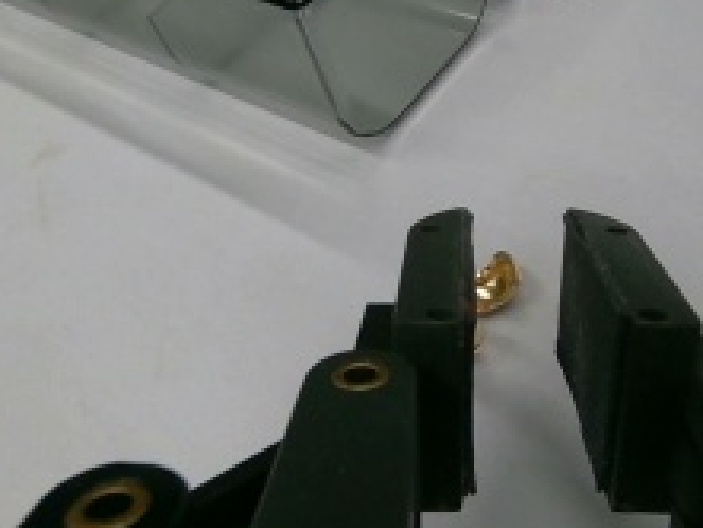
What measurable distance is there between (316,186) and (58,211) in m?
0.07

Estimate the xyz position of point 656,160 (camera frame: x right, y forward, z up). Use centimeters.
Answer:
(6.7, 14.3, 2.3)

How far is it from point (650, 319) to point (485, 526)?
0.06 meters

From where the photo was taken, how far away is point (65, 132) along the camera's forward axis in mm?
206

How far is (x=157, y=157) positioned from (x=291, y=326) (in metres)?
0.07

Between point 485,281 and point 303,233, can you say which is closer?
point 485,281

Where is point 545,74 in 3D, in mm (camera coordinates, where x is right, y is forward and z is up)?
(49, 167, 47)

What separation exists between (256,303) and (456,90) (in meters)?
0.07

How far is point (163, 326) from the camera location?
0.16m

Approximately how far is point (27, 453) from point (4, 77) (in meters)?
0.13

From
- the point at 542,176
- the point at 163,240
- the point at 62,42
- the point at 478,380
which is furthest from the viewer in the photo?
the point at 62,42

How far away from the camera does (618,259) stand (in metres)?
0.08

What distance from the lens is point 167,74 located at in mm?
209

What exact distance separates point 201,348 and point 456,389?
0.09m

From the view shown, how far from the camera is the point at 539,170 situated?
151 mm

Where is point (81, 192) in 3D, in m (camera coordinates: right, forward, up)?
(-0.068, 0.190, 0.019)

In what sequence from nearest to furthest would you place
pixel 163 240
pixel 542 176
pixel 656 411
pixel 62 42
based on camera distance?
1. pixel 656 411
2. pixel 542 176
3. pixel 163 240
4. pixel 62 42

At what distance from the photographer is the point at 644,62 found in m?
0.16

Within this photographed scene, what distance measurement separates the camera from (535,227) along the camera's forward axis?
0.14 m

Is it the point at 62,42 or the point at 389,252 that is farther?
the point at 62,42

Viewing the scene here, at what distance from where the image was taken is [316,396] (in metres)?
0.07

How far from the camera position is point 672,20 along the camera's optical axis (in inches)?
6.48

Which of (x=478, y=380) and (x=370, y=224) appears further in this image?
(x=370, y=224)
